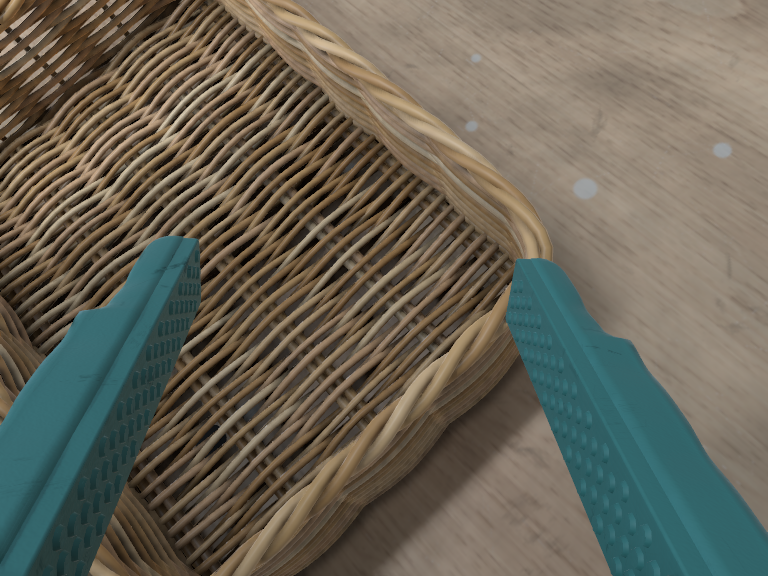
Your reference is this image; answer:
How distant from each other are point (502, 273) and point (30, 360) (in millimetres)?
270

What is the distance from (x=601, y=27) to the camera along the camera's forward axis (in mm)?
433

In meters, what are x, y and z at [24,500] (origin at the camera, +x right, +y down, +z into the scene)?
(-0.043, 0.025, 0.083)

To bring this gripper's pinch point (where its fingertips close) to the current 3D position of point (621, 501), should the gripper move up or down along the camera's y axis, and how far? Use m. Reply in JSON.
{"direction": "down", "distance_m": 0.033}

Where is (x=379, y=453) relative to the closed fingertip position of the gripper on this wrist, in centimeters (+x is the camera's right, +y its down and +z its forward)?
(0.4, 7.0, 12.0)

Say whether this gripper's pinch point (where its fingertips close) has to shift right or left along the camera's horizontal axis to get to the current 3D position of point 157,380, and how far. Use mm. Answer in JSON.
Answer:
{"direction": "left", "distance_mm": 35}

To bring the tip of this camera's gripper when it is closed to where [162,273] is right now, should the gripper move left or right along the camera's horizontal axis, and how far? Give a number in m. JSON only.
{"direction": "left", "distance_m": 0.039}

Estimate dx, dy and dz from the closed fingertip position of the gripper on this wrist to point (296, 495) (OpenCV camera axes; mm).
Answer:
(-30, 87, 120)

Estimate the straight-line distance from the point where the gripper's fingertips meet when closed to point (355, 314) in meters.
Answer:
0.224

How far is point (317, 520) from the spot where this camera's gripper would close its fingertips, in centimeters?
17.3

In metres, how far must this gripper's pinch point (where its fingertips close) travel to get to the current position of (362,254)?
0.247

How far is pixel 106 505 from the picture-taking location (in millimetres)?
102

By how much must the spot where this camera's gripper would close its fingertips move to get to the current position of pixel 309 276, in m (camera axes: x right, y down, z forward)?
(-0.037, -0.005, 0.236)

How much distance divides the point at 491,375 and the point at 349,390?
0.079 metres

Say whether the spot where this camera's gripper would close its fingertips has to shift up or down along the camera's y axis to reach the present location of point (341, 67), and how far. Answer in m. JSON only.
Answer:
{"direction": "up", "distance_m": 0.111}

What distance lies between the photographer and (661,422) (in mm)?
109

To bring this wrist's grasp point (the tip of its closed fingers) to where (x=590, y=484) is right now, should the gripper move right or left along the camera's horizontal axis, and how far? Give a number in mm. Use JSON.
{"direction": "right", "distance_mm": 40}

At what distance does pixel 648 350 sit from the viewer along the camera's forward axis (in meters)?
0.363

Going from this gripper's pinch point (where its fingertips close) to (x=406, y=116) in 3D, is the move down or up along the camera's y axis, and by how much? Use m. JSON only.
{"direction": "up", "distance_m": 0.081}

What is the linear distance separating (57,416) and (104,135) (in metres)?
0.410
